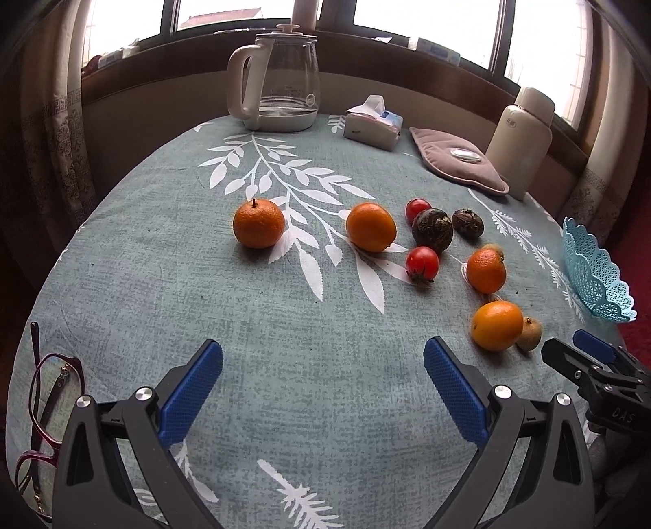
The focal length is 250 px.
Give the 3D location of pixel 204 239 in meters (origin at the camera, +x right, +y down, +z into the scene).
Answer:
(-0.096, -0.024, 0.185)

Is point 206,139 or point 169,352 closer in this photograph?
point 169,352

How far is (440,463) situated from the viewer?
3.77 inches

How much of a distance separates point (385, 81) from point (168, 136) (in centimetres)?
60.9

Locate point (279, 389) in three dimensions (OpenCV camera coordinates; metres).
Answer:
(-0.023, 0.063, 0.118)

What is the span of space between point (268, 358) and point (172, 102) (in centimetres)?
72.7

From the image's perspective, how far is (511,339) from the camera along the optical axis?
13.5 cm

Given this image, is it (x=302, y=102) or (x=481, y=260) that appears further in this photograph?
(x=302, y=102)

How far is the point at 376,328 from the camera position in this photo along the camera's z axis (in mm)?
153

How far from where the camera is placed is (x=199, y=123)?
53.9 cm

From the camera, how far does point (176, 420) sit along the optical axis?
0.06 meters

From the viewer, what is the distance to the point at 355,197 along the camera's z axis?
0.848 feet

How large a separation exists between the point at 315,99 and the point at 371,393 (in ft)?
1.52

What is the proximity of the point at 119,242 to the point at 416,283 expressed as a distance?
252mm

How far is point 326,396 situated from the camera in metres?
0.12

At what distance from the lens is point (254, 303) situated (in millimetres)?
152

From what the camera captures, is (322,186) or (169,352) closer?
(169,352)

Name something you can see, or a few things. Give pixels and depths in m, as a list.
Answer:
- smaller orange [486, 265]: 0.177 m
- small tan fruit [529, 335]: 0.145 m
